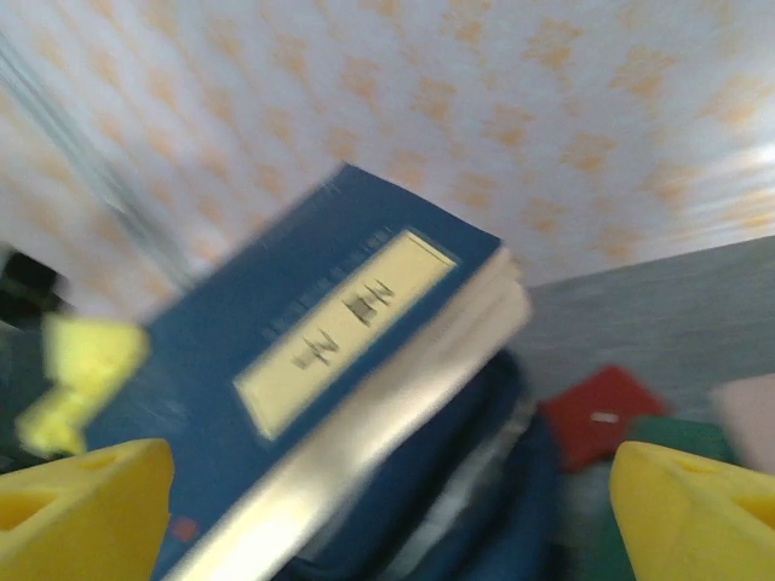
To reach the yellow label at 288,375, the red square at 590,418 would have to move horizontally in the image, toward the left.
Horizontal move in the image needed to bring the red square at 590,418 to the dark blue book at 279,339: left.
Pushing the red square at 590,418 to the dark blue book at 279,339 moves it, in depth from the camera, closer
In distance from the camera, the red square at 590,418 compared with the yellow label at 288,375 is farther.
